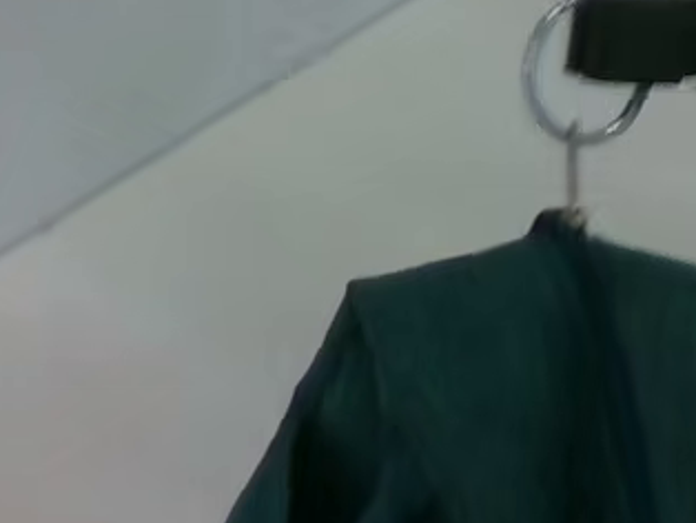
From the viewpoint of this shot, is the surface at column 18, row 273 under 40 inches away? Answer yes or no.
yes
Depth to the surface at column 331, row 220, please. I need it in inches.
22.2 inches
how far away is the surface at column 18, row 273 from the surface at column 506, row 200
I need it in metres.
0.207 metres
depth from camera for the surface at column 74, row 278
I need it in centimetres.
52.5 centimetres
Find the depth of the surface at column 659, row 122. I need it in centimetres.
63.5 centimetres
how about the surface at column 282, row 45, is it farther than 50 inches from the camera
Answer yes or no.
no
